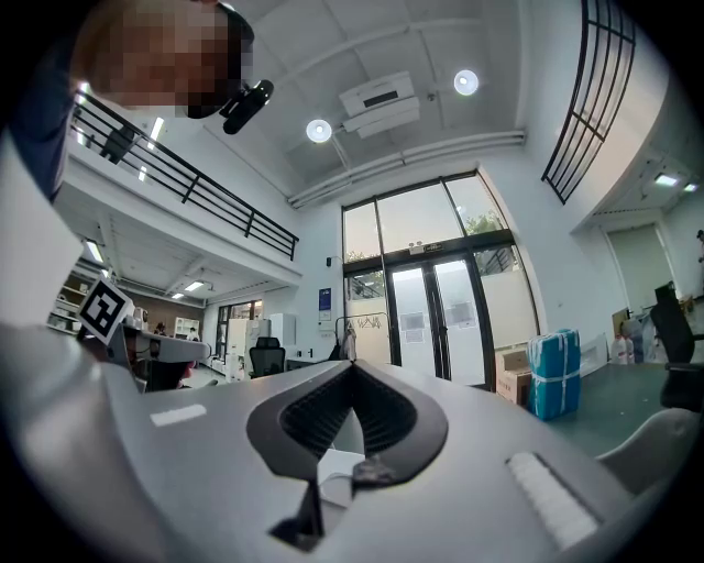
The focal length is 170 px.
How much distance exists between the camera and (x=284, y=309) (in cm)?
368.9

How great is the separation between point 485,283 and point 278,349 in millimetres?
3434

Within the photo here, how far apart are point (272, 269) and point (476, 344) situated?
3.851 metres

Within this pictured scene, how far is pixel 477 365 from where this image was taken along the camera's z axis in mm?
2077

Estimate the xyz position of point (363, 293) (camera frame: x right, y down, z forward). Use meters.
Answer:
(0.189, 0.283, 3.323)

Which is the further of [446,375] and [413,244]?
[413,244]

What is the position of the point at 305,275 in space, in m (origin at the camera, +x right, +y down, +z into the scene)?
(-1.117, -0.083, 3.681)

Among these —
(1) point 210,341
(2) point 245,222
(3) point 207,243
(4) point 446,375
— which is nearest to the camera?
(3) point 207,243

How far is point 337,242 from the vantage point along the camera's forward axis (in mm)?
3587

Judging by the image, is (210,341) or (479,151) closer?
(479,151)

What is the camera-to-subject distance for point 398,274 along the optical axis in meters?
3.070

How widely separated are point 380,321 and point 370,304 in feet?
1.376

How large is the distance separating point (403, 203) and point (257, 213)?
3123 millimetres

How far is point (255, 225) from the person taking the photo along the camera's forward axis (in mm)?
2988

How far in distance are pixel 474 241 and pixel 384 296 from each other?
1.935 metres

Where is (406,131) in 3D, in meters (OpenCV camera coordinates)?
(1.238, -3.509, 3.052)

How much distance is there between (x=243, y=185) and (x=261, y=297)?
288.5 centimetres

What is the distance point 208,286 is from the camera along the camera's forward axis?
322.1 cm

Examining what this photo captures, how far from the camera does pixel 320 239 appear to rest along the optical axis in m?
3.784

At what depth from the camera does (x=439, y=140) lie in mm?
2927

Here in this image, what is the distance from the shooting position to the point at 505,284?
2177 mm

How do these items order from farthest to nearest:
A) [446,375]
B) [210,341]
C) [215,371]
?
[210,341] → [215,371] → [446,375]
